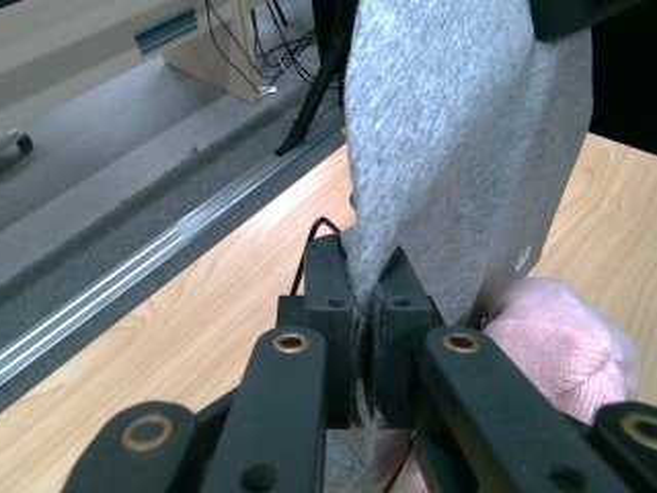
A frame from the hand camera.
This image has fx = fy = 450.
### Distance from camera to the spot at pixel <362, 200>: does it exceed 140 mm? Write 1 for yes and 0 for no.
0

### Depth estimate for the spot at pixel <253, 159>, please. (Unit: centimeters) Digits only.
145.7

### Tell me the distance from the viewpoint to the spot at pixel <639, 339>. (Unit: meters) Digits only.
0.370

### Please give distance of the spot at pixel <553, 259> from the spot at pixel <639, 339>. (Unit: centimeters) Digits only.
9.3

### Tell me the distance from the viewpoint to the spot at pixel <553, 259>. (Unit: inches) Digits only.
16.7

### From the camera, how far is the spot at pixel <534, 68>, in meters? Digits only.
0.162

